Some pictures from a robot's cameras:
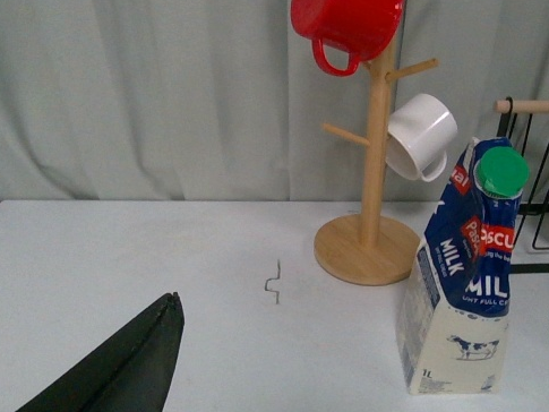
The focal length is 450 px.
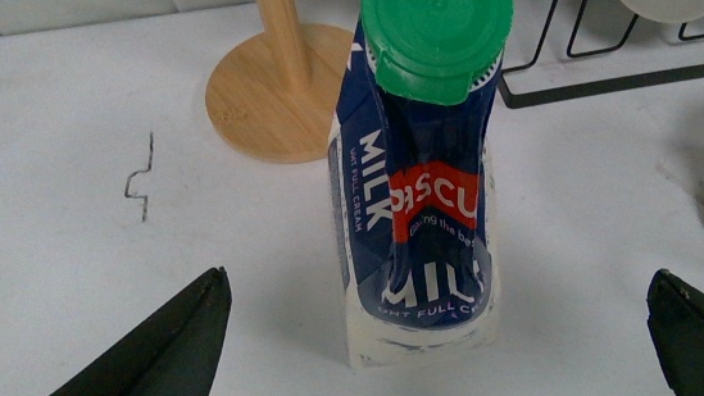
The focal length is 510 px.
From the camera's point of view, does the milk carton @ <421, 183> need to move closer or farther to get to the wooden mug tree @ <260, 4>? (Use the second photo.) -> farther
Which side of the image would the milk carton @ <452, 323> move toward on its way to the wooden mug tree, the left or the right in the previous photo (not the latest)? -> left
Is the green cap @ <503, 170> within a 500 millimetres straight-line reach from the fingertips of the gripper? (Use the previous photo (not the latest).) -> yes
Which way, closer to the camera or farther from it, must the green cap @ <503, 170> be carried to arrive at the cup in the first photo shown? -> farther
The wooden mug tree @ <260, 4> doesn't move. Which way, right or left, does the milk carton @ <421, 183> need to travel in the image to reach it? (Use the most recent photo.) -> left
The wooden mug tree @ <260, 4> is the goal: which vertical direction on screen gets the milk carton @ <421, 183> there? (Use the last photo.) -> up
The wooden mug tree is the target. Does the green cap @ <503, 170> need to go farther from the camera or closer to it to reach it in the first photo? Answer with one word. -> farther
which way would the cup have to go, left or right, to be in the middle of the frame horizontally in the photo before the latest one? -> left
